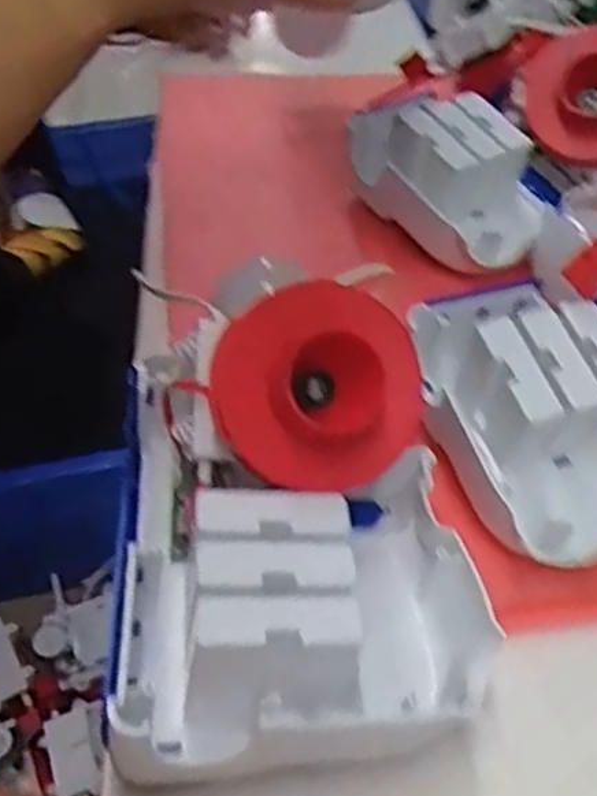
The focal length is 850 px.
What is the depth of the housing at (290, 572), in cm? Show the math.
Edge pixels: (276, 259), (276, 768)
Physical size ≈ 20.5 cm
Size in pixels = 768 − 259 = 509 px
Distance from the camera = focal length × physical size / size in pixels = 850 × 20.5 / 509 = 34.2 cm
